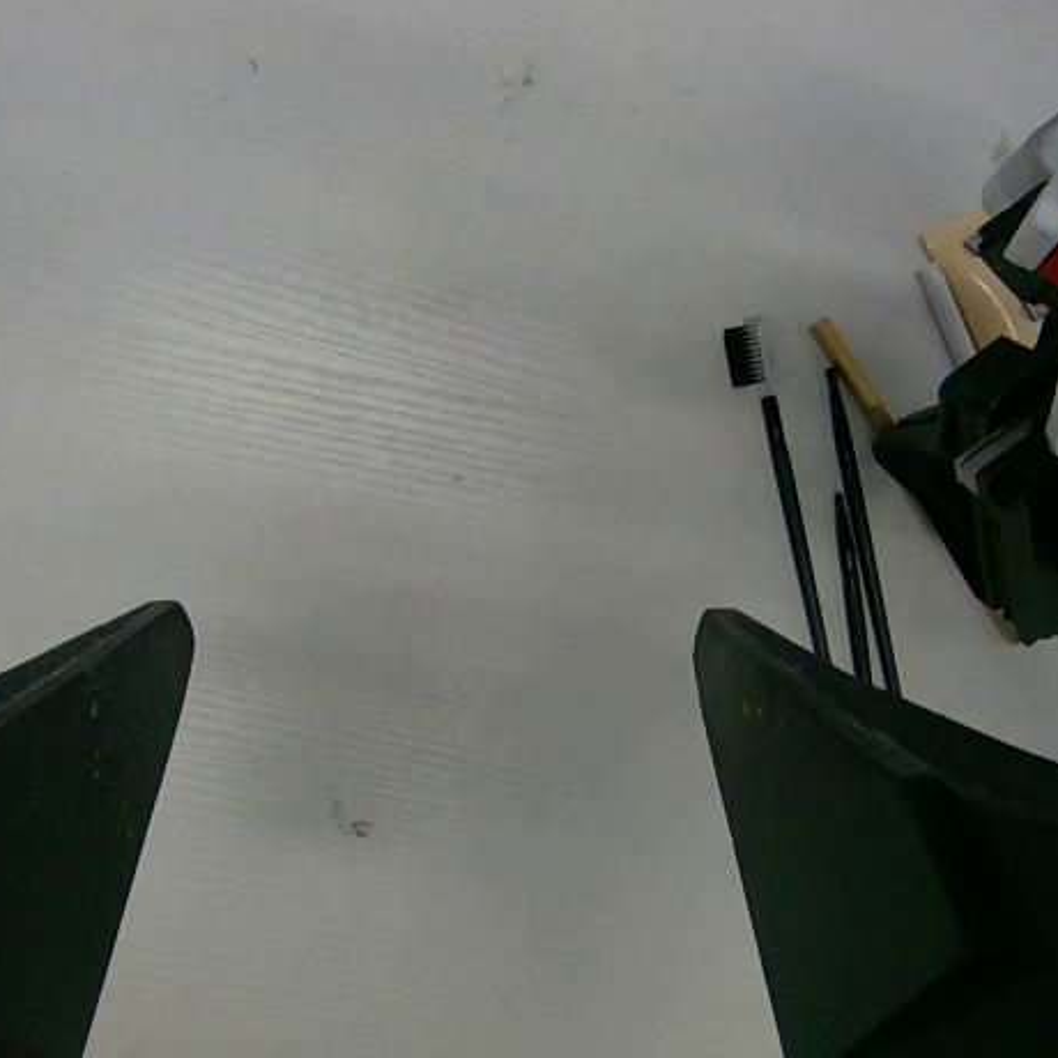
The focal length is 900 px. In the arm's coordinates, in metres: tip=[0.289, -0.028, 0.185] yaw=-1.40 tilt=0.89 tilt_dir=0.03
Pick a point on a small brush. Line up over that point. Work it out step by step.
Small brush: pixel (744, 339)
Spot straight below the gripper: (376, 564)
Offset right in the picture ~ 0.134 m
Offset up in the picture ~ 0.083 m
Picture right, in the arm's axes = (cos(yaw), sin(yaw)) = (cos(-1.40), sin(-1.40)) = (0.170, -0.985)
Picture up, in the arm's axes = (-sin(yaw), cos(yaw)) = (0.985, 0.170)
Move = offset right * picture right + offset up * picture up = 0.134 * (0.170, -0.985) + 0.083 * (0.985, 0.170) = (0.105, -0.118) m
Target = tip + move = (0.289, -0.028) + (0.105, -0.118) = (0.394, -0.146) m
Distance to move = sqrt(0.105**2 + (-0.118)**2) = 0.158 m
Already lined up (within 0.02 m)? 0.158 >= 0.02, so no
